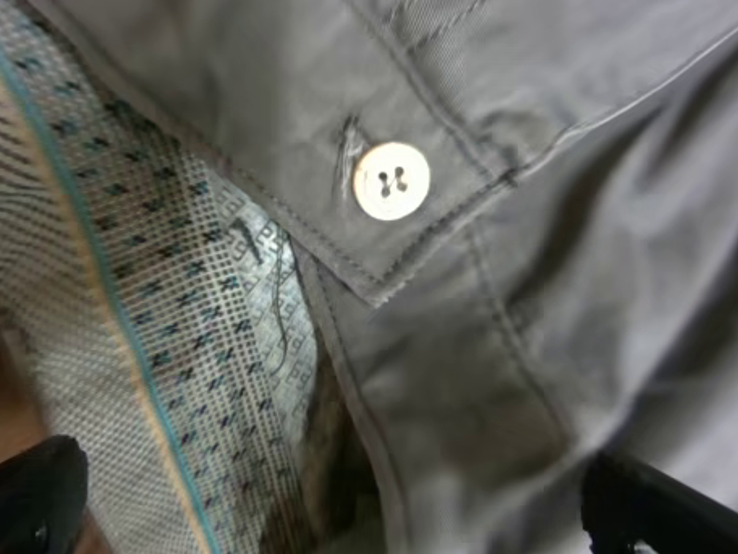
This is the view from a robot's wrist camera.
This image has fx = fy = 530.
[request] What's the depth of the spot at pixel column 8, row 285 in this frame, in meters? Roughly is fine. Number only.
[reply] 0.09
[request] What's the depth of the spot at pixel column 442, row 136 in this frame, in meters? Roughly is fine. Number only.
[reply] 0.11
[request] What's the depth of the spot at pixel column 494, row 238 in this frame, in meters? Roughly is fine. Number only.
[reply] 0.13
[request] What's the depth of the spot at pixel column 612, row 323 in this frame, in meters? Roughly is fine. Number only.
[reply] 0.15
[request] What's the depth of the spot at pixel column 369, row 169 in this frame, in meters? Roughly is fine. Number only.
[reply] 0.11
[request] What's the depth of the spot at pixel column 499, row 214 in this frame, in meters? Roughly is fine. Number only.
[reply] 0.13
